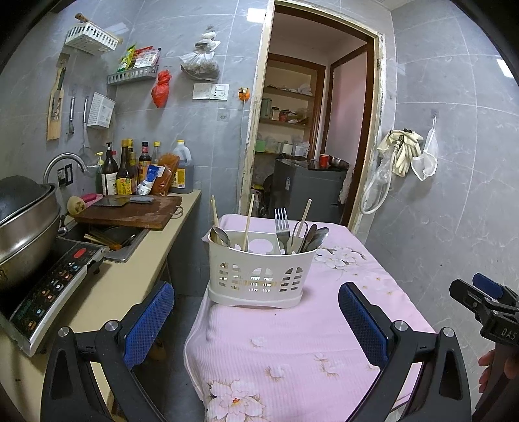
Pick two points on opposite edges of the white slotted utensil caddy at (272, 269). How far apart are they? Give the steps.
Physical span ≈ 17.3 cm
Edges: (210, 267), (308, 271)
Span in pixels = √((308 - 210)² + (271 - 267)²) = 98 px
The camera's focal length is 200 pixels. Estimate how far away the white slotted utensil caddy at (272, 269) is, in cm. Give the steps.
Depth = focal length × physical span / span in pixels = 200 × 17.3 / 98 = 35.3 cm
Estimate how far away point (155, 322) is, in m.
0.083
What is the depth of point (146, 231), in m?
0.525
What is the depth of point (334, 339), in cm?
29.4
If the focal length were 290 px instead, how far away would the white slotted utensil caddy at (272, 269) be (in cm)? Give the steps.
Depth = focal length × physical span / span in pixels = 290 × 17.3 / 98 = 51.2 cm
